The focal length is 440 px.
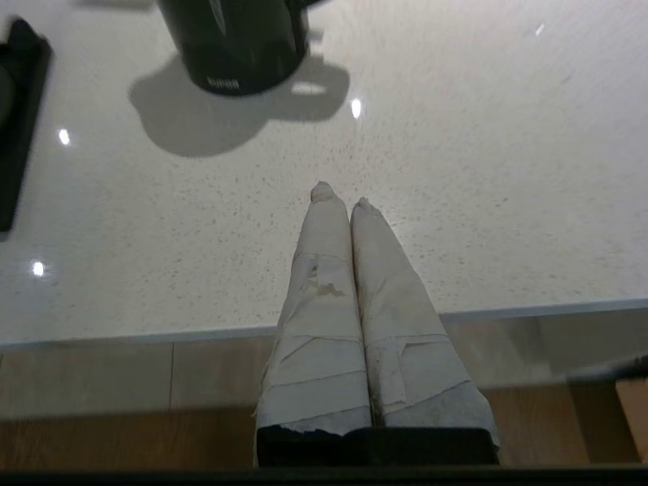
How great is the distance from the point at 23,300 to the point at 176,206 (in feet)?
0.517

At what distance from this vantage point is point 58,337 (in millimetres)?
362

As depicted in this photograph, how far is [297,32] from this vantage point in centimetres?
42.5

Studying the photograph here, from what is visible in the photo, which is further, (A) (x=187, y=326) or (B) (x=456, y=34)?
(B) (x=456, y=34)

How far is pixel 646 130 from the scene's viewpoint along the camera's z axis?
0.405 m

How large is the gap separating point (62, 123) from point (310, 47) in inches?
10.88

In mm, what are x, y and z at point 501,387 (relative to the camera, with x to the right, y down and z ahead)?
(455, 369, 1117)

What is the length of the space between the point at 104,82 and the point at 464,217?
1.332 ft

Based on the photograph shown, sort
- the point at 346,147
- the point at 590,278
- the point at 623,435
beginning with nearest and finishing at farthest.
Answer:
the point at 590,278 → the point at 346,147 → the point at 623,435

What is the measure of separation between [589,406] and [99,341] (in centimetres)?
115.9

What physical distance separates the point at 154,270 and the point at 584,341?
34.61 inches

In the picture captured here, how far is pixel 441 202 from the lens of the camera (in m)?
0.389

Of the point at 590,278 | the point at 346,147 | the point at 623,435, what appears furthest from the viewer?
the point at 623,435

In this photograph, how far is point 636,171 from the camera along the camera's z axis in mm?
391

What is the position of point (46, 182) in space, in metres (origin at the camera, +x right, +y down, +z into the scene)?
(-0.276, -0.060, 0.424)

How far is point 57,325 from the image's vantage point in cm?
36.7

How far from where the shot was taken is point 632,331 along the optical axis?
748 millimetres

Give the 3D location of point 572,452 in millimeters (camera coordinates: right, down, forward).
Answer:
(602, 508, 1056)

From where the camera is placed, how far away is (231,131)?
43.3 centimetres

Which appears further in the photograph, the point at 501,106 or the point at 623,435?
the point at 623,435

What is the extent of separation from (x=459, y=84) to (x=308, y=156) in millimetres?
170

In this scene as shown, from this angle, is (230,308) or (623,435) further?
(623,435)

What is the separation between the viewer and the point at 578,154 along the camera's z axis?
39.9 centimetres
